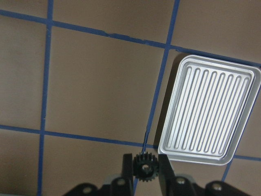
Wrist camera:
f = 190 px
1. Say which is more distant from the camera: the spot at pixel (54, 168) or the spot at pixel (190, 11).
The spot at pixel (54, 168).
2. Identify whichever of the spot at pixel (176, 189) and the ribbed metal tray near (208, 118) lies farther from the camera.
The ribbed metal tray near (208, 118).
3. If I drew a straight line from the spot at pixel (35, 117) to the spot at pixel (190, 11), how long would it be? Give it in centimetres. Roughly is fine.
Approximately 40 centimeters.
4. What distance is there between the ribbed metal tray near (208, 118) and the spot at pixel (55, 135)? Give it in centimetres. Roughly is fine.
Approximately 36 centimeters.
